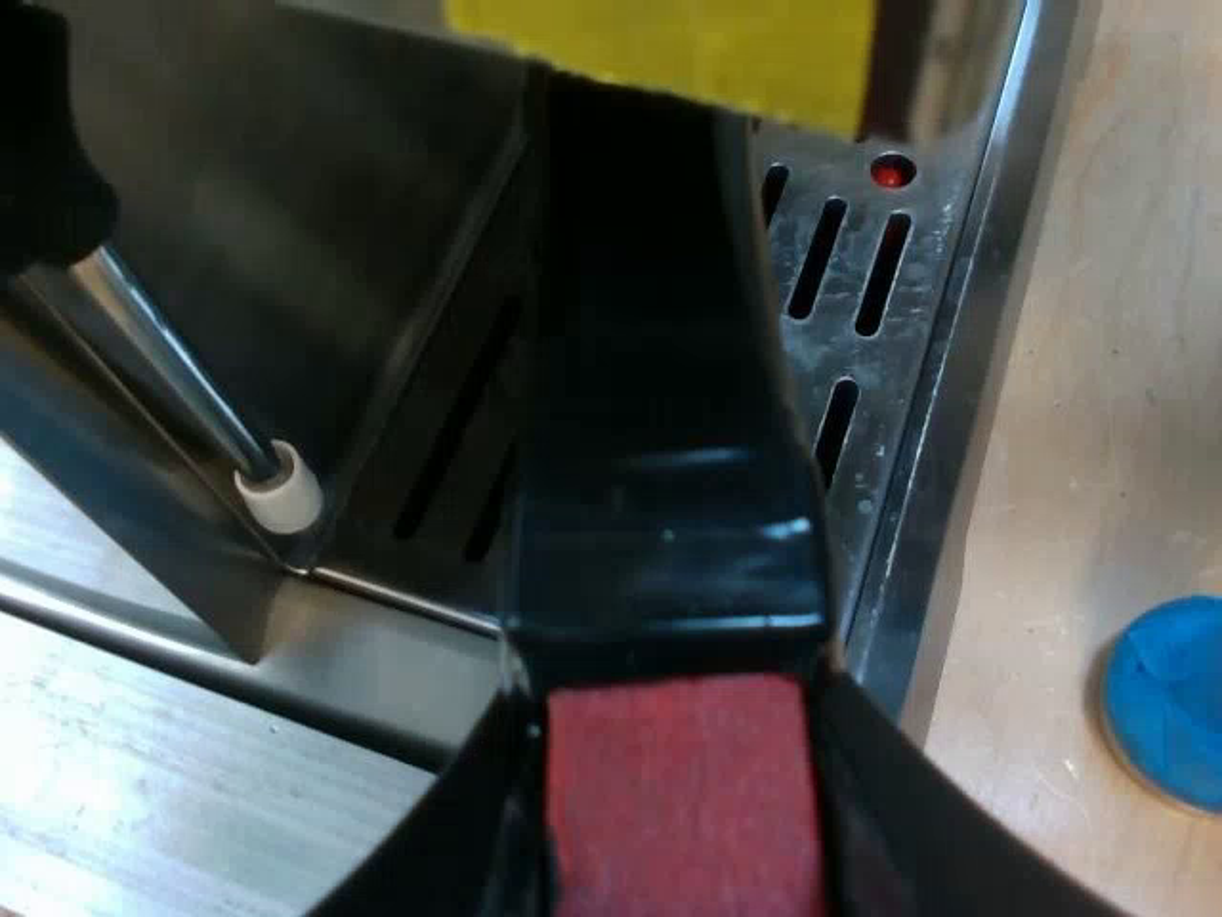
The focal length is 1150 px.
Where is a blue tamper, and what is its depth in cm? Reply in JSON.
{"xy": [1169, 698], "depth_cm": 26.0}
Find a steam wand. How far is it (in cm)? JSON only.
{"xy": [172, 373], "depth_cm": 17.3}
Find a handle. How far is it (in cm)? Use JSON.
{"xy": [650, 383], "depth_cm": 10.2}
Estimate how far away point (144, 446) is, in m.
0.19
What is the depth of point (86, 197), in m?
0.14
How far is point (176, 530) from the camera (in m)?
0.21
